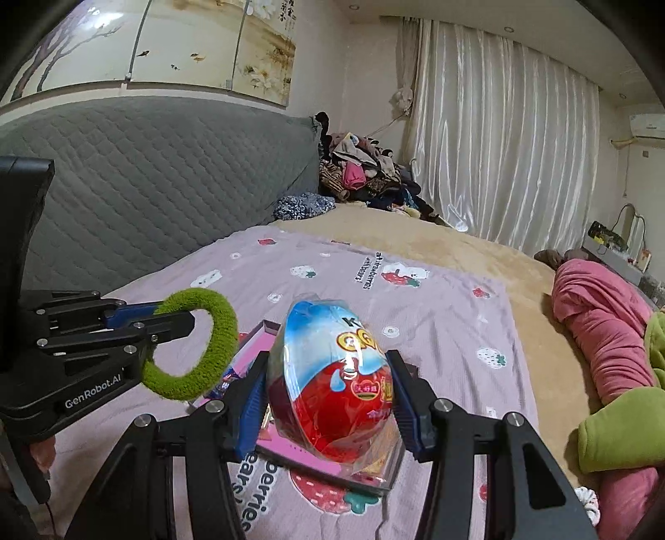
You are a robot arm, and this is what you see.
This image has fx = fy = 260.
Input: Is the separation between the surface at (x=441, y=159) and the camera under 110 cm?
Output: nope
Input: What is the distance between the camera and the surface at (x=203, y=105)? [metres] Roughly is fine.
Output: 0.75 m
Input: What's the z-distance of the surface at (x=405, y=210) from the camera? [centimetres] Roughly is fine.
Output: 180 cm
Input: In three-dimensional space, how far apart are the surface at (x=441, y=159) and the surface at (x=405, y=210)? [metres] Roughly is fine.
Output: 0.82 m
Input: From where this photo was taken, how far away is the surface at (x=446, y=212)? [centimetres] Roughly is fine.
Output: 211 cm
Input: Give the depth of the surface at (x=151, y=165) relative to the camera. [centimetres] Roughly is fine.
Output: 59 cm
